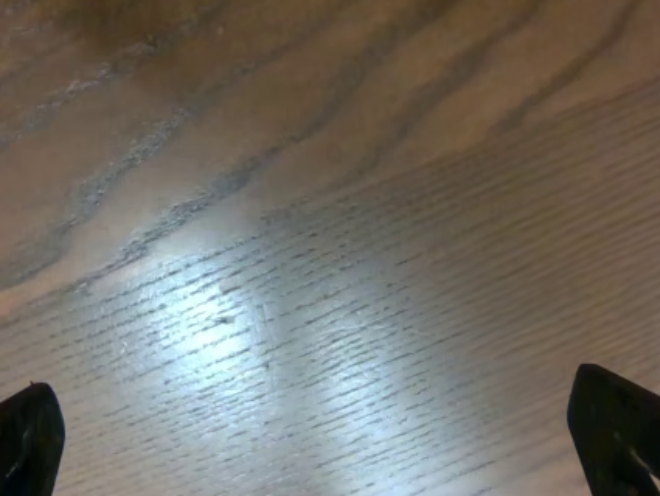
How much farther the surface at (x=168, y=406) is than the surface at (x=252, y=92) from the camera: 4.5 cm.
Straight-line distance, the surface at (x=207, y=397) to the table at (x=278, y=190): 8.8 cm.
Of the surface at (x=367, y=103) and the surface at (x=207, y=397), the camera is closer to the surface at (x=367, y=103).
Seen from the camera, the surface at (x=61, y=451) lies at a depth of 9.6 cm.
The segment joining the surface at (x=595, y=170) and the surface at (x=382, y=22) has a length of 8.9 cm.
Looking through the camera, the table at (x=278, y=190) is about 16.1 cm away.
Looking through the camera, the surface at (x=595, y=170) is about 17.3 cm away.
